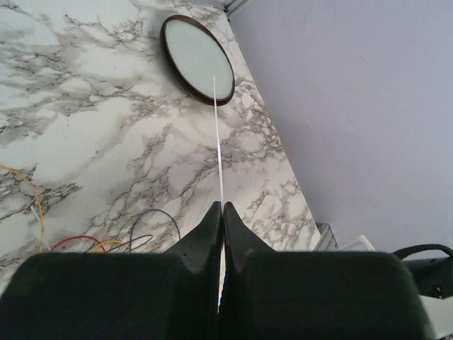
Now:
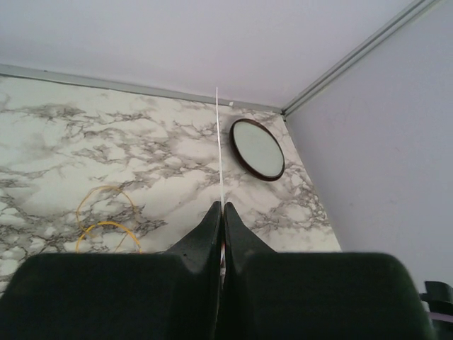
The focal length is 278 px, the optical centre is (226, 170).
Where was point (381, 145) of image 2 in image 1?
[345, 55]
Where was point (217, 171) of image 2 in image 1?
[148, 97]
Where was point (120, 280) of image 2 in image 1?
on the gripper
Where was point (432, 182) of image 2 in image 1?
[396, 99]
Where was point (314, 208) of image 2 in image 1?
[268, 133]
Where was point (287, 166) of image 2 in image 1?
[236, 84]
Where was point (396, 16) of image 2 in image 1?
out of view
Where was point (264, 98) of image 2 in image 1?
out of view
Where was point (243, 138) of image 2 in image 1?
[180, 46]
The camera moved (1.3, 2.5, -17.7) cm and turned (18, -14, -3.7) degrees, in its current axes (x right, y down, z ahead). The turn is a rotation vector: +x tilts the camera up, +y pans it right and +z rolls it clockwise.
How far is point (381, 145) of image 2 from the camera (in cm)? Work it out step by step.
Match in image 1: (345, 55)
Lens distortion: small
Corrected for the turn = (345, 55) rotated by (-18, 14, 3.7) degrees = (428, 150)
Parallax in x = 428 - 381 = 47 px
Pixels from centre = 428 - 226 = 202 px
Depth = (focal length * move right - pixels from centre * move ahead) / parallax = (278 * 1.3 - 202 * (-17.7)) / 47 = (361.4 - (-3575.4)) / 47 = 3936.8 / 47 = 83.8 cm
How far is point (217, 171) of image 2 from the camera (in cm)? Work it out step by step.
Match in image 1: (148, 97)
Lens distortion: small
Corrected for the turn = (148, 97) rotated by (-18, 14, 3.7) degrees = (221, 185)
Parallax in y = 185 - 171 = 14 px
Pixels from centre = 185 - 170 = 15 px
Depth = (focal length * move down - pixels from centre * move ahead) / parallax = (278 * 2.5 - 15 * (-17.7)) / 14 = (695 - (-265.5)) / 14 = 960.5 / 14 = 68.6 cm
